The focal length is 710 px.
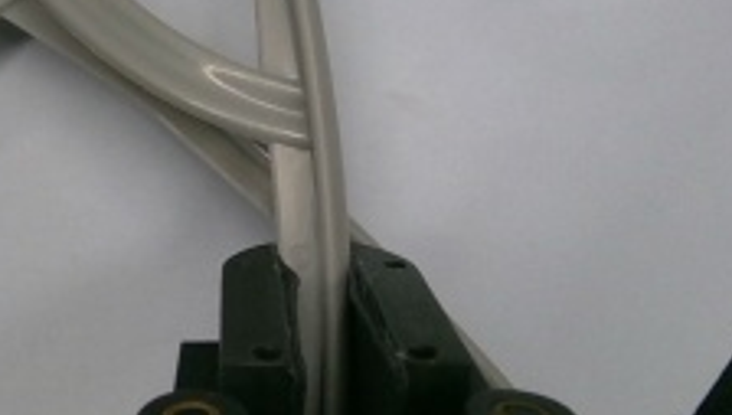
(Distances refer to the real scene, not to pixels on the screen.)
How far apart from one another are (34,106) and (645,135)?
0.355 feet

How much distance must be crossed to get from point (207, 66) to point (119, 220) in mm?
37

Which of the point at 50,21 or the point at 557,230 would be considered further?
the point at 557,230

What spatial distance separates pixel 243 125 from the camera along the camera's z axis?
0.09m

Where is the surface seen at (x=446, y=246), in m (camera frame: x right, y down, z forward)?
(0.013, 0.007, 0.126)

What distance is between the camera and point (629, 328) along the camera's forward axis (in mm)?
130

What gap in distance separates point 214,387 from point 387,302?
23mm

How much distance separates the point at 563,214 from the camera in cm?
13.2

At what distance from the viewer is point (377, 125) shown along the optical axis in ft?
0.42

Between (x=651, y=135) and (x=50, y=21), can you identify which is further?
(x=651, y=135)

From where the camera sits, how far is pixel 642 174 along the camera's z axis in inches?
5.40

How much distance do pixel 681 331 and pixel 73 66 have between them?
4.52 inches

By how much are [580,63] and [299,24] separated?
0.06 metres

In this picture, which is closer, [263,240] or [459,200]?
[263,240]

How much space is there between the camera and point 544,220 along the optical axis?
0.13 m

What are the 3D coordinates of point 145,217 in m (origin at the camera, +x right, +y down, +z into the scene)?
(-0.037, 0.001, 0.116)

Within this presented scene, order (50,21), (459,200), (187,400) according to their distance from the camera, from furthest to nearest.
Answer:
1. (459,200)
2. (50,21)
3. (187,400)

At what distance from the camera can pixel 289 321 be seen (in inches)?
3.32

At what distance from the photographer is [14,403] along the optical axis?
10.4 centimetres

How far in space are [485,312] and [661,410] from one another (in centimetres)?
3.4

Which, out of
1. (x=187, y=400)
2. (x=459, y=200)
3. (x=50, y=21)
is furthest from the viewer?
(x=459, y=200)

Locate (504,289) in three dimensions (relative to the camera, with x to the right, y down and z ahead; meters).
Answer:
(0.023, 0.014, 0.127)

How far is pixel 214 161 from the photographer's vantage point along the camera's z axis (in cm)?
9.9
